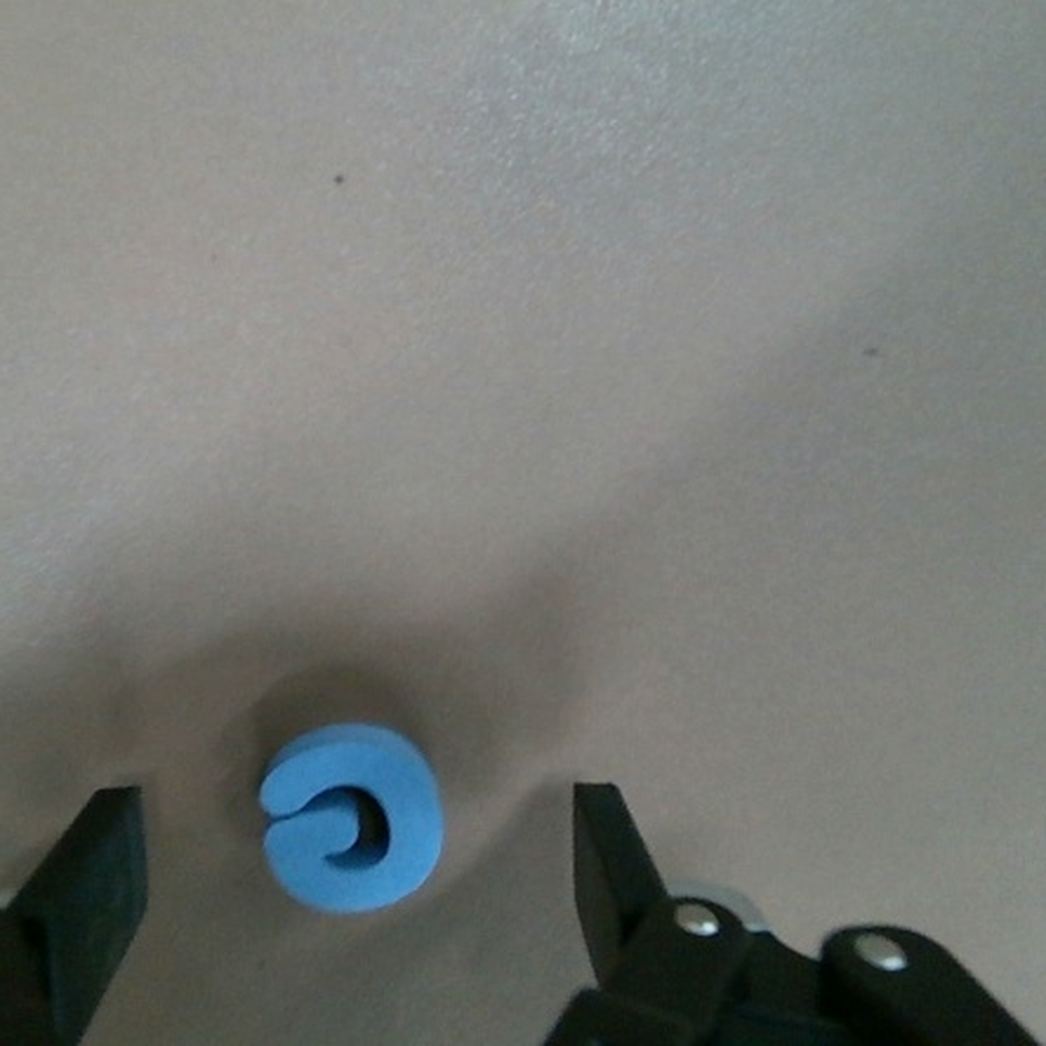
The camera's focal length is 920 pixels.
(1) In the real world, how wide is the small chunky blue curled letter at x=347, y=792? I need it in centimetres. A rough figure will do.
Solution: A grasp on the small chunky blue curled letter at x=347, y=792 requires a jaw opening of about 3 centimetres.
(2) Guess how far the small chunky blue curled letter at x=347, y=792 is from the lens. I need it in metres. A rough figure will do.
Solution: From where the picture was taken, the small chunky blue curled letter at x=347, y=792 is about 0.16 metres away.
